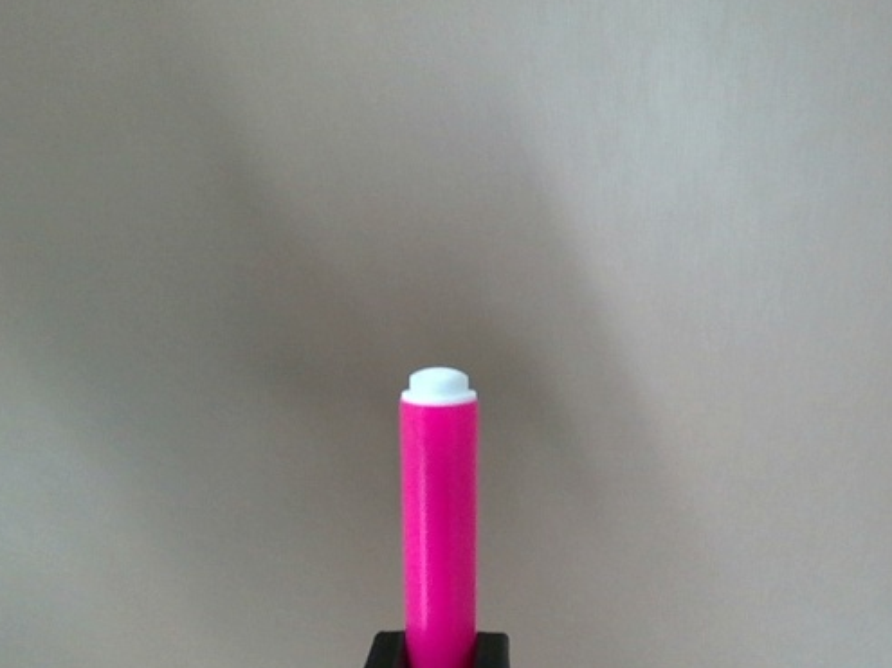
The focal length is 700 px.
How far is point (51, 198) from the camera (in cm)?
33.4
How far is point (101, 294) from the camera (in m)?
0.345
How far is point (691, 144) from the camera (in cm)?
29.1
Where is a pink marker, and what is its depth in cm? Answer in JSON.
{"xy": [440, 566], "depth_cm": 13.9}
